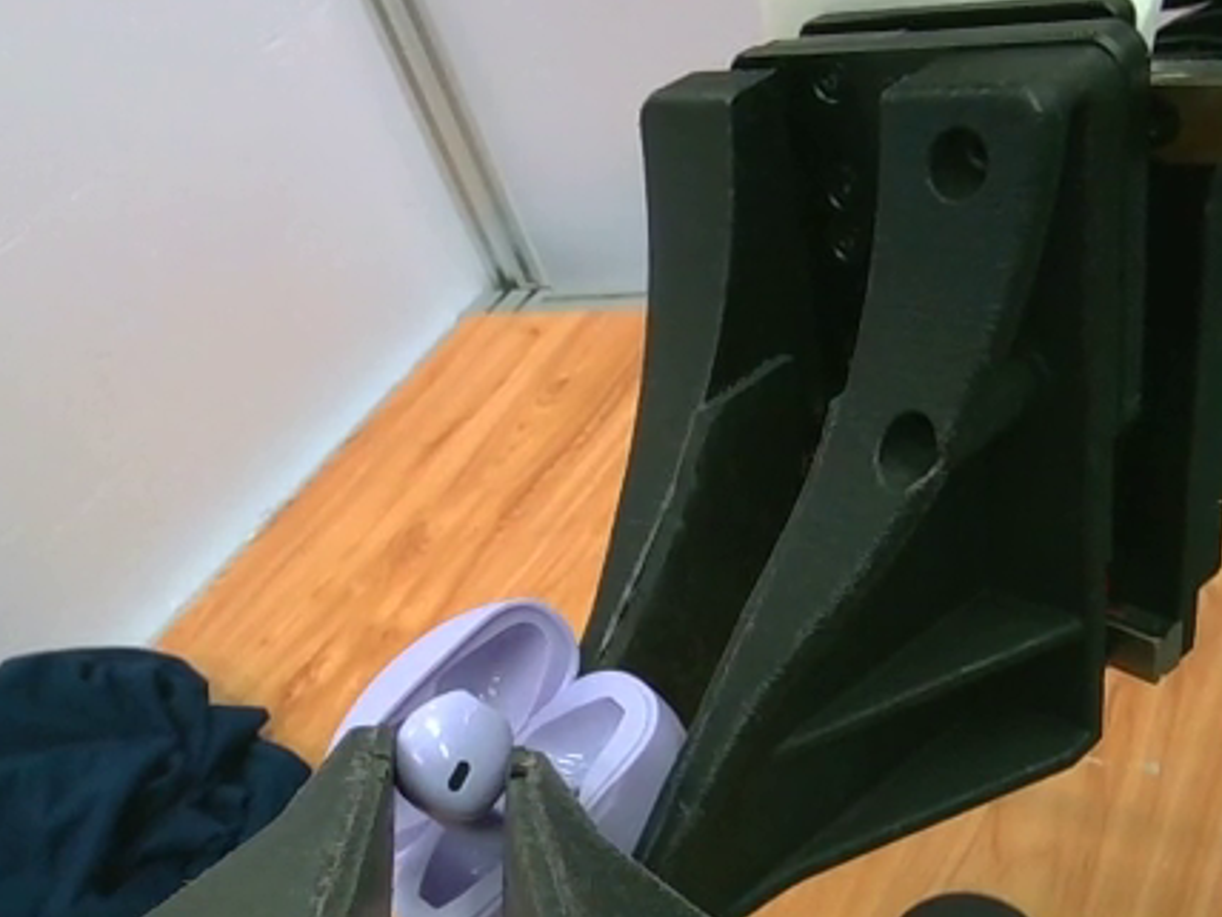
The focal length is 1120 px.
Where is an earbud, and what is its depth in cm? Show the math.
Position in the image: (452, 758)
Endpoints: (453, 692), (453, 821)
Span in pixels = 821 - 692 = 129 px
Real span ≈ 1.6 cm
Distance from the camera = focal length · real span / span in pixels = 1120 · 1.6 / 129 = 13.9 cm
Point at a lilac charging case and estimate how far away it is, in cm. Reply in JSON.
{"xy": [603, 729], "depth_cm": 16.1}
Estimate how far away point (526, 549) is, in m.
0.631
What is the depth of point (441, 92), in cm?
84.1
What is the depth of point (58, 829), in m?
0.526
